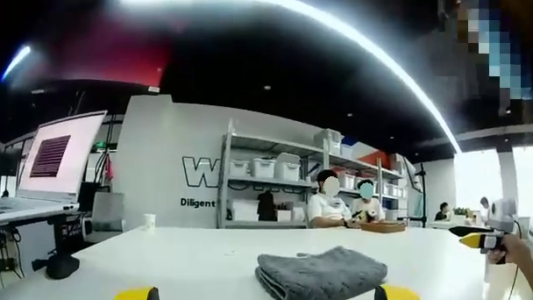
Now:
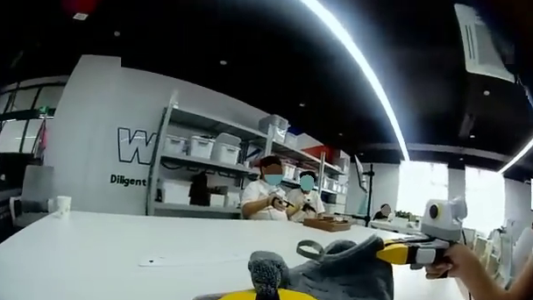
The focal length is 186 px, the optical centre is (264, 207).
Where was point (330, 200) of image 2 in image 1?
[393, 206]
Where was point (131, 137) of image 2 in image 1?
[196, 164]
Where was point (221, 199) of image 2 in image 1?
[288, 214]
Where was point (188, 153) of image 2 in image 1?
[252, 174]
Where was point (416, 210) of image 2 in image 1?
[473, 204]
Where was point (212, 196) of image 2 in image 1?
[279, 211]
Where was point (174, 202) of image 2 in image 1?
[244, 219]
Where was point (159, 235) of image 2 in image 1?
[238, 239]
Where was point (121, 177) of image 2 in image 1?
[191, 200]
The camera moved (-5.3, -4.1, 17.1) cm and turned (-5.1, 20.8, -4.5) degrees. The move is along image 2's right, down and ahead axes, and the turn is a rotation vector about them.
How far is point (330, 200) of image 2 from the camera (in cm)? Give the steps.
Same point in image 1: (393, 206)
Lens distortion: too large to triangulate
Depth by eye ≈ 484.7 cm
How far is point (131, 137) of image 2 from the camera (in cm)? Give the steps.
Same point in image 1: (196, 164)
Lens distortion: too large to triangulate
Depth by eye ≈ 218.0 cm
